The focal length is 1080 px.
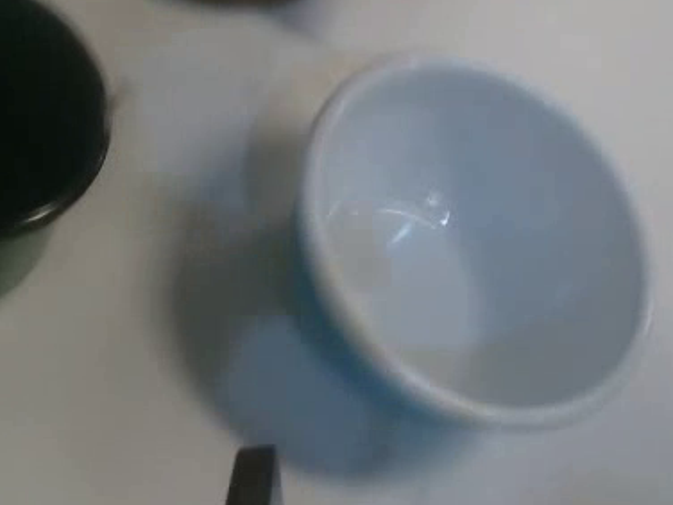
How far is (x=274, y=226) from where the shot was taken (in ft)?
1.43

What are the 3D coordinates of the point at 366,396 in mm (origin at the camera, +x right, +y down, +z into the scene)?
(12, 56, 420)

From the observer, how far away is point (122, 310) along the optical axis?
0.39m

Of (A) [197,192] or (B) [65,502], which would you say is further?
(A) [197,192]

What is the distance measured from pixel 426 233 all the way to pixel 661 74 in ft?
0.64

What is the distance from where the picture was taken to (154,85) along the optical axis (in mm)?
438

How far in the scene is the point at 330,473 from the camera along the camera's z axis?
400mm

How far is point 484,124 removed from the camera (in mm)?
435

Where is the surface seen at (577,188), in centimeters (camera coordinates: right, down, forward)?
(9.5, -2.5, 43.2)

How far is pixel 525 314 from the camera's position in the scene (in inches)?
17.08

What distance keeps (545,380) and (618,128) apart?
0.19 meters

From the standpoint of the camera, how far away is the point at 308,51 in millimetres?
479

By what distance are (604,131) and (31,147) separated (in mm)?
286

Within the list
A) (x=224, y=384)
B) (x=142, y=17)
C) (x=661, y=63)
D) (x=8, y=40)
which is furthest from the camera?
(x=661, y=63)

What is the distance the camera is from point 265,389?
1.322 ft

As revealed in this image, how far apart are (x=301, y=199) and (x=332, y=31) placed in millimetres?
146

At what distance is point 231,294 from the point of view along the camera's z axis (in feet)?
1.36

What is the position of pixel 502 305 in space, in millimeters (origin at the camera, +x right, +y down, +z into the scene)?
(68, 22, 443)

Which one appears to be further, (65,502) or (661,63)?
(661,63)

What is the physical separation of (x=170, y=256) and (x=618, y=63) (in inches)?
10.78

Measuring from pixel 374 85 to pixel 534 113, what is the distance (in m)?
0.07

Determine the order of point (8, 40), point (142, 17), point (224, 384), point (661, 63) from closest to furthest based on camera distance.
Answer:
1. point (8, 40)
2. point (224, 384)
3. point (142, 17)
4. point (661, 63)
